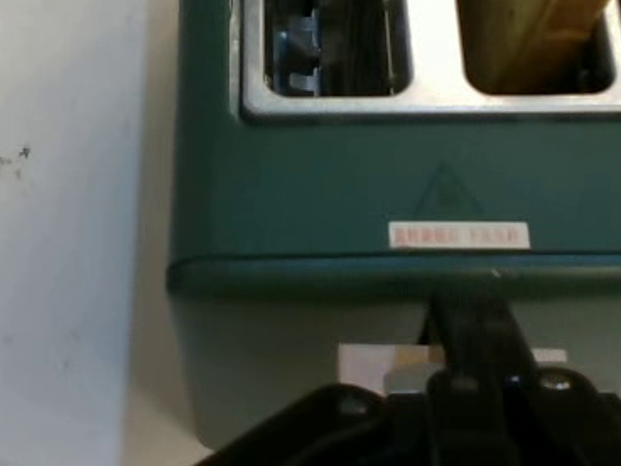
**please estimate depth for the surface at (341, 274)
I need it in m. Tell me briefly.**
Around 0.221 m.

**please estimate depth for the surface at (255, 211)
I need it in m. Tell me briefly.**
Around 0.226 m.

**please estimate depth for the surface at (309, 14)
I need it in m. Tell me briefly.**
Around 0.362 m.

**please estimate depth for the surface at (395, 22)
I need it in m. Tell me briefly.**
Around 0.262 m.

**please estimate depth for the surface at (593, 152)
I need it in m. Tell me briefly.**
Around 0.234 m.

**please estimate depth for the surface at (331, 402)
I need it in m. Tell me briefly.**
Around 0.140 m.

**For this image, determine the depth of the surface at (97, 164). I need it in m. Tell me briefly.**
Somewhere near 0.416 m.

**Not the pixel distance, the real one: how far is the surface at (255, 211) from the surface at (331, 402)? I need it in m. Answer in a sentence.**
The distance is about 0.091 m.

